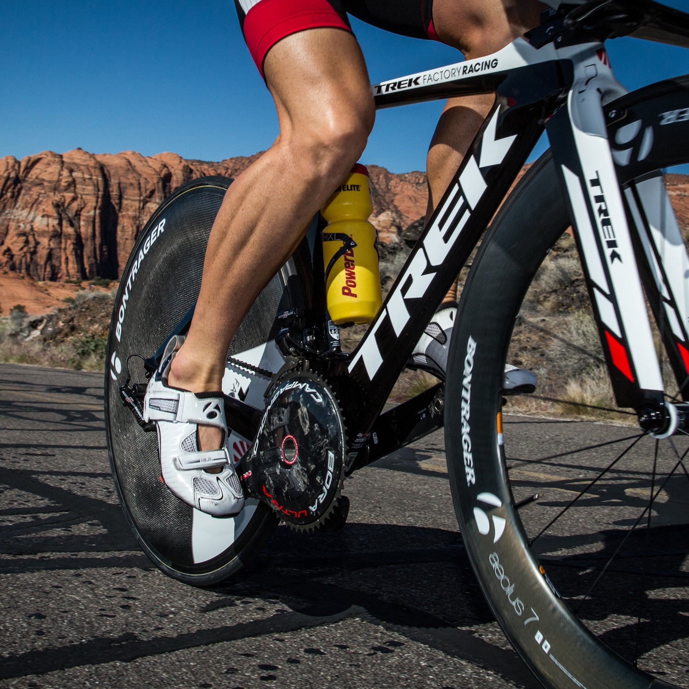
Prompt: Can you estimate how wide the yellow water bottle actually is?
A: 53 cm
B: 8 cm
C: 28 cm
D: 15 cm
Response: B

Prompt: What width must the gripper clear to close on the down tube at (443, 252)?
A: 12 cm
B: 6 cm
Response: B

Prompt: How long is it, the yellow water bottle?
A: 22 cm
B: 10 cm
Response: A

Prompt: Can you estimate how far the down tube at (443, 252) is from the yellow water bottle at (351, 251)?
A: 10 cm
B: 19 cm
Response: B

